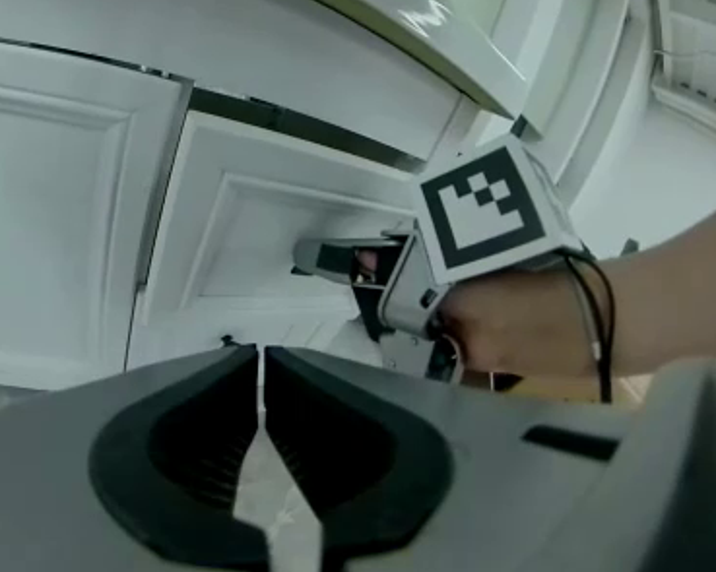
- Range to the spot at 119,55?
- 108 millimetres
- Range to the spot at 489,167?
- 151 millimetres
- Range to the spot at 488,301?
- 172 millimetres
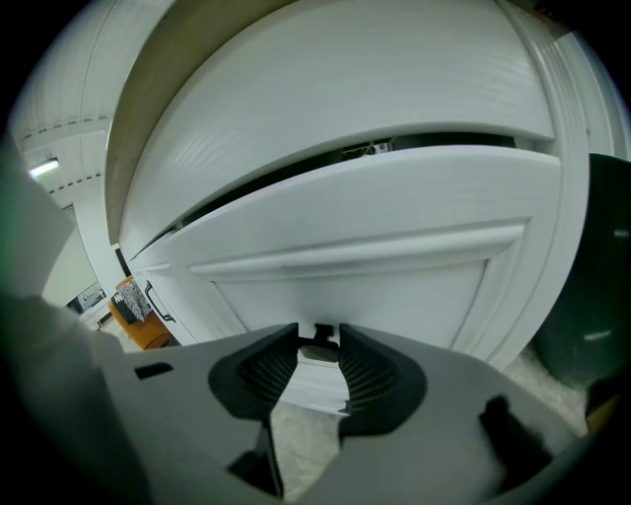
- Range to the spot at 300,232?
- 68 millimetres
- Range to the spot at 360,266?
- 81 millimetres
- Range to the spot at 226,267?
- 91 millimetres
